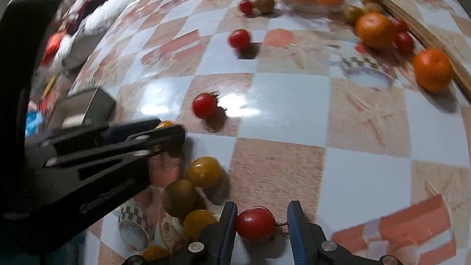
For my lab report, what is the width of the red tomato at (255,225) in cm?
~2.4 cm
